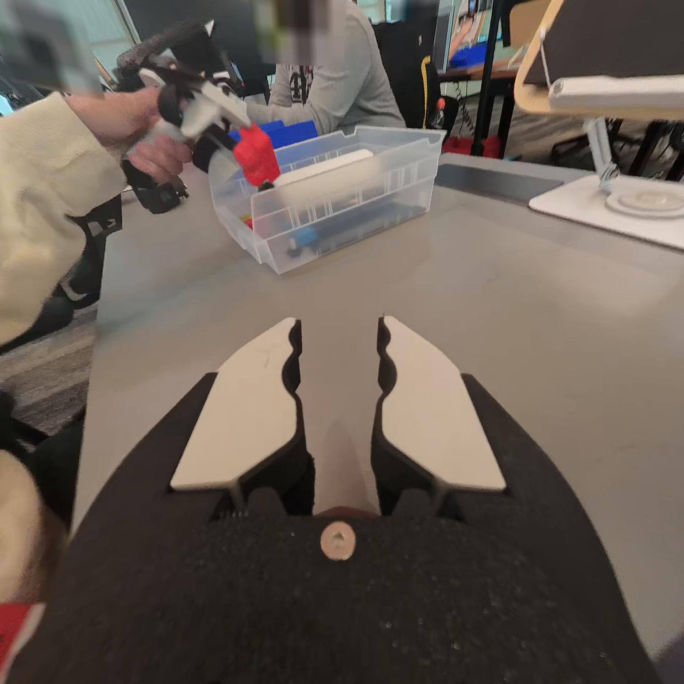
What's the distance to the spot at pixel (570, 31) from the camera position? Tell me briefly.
Approximately 30.1 centimetres.
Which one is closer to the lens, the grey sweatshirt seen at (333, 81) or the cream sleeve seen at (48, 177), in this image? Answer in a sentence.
The cream sleeve is closer.
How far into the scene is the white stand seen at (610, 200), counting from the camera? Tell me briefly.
Maybe 37.7 centimetres.
